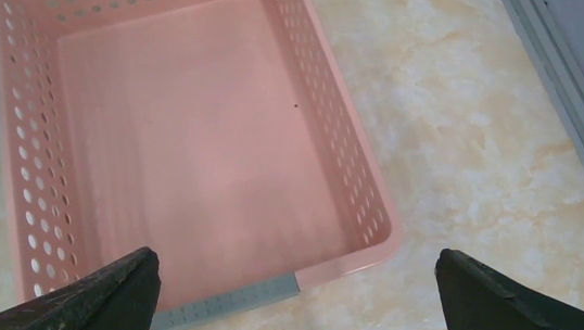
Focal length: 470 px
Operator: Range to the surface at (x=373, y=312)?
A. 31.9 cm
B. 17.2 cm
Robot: A
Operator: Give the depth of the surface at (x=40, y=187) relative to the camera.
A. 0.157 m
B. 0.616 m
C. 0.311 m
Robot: C
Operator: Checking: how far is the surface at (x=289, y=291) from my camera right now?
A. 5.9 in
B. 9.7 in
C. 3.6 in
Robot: B
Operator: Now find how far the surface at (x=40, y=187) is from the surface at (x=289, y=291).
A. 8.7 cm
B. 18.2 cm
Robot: B
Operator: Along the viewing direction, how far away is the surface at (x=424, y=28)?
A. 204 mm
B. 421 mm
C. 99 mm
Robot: B
